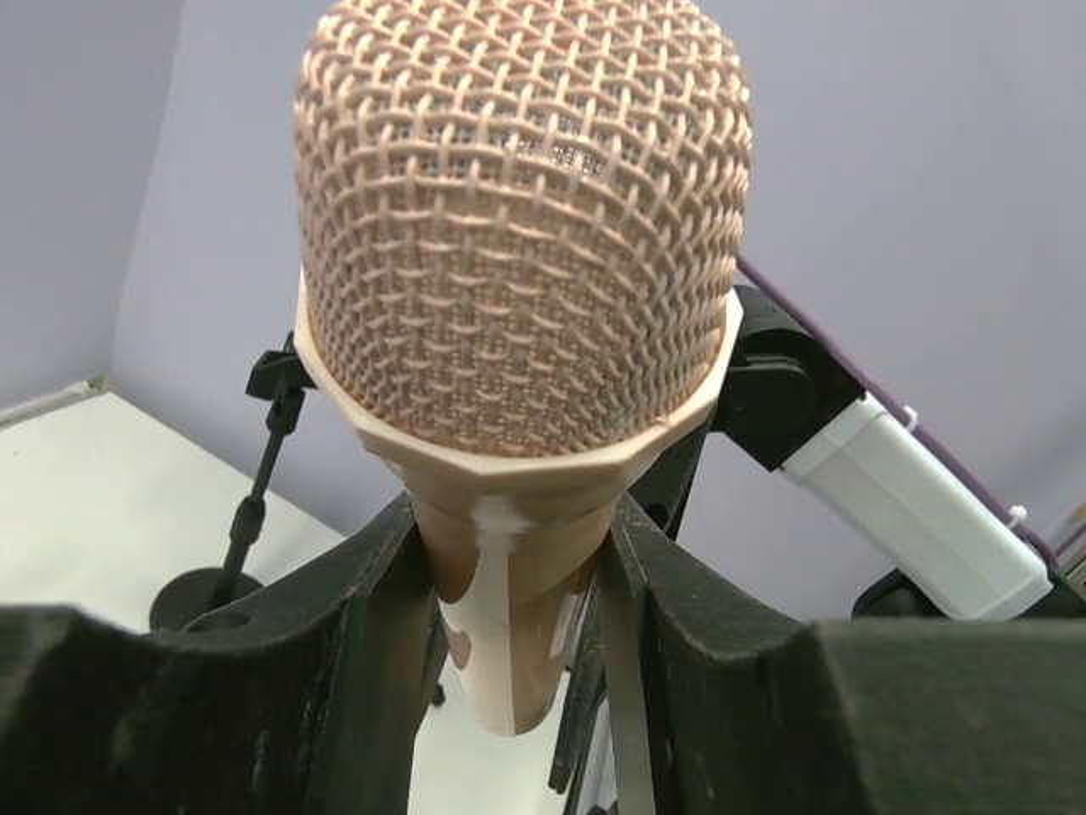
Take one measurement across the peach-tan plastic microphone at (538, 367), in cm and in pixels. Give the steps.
True span ≈ 5.4 cm
Edges: (307, 367), (725, 367)
Apparent span = 725 - 307 = 418 px
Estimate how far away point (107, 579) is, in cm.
61.6
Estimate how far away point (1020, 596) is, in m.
0.354
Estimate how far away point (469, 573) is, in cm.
11.0
